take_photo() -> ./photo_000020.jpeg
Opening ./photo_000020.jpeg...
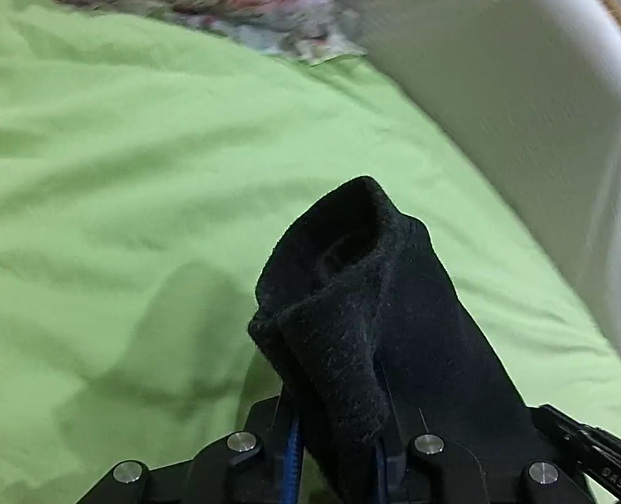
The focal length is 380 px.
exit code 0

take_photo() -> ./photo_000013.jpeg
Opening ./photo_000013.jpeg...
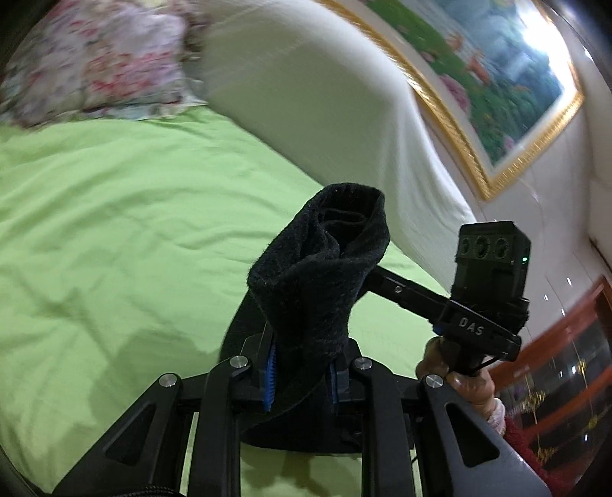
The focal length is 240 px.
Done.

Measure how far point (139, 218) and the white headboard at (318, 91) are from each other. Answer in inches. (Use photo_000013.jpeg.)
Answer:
17.4 inches
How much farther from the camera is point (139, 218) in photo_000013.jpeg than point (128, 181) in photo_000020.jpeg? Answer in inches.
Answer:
1.9 inches
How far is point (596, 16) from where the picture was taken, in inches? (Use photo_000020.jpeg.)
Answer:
14.5 inches
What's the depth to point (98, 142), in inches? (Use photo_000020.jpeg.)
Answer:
7.5 inches
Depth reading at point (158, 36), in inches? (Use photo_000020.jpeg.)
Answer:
10.6 inches
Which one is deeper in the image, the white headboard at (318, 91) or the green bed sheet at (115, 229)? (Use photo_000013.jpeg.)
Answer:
The white headboard
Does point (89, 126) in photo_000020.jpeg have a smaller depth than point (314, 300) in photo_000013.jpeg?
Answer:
No
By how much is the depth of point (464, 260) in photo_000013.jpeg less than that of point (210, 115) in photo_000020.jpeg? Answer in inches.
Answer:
2.3 inches
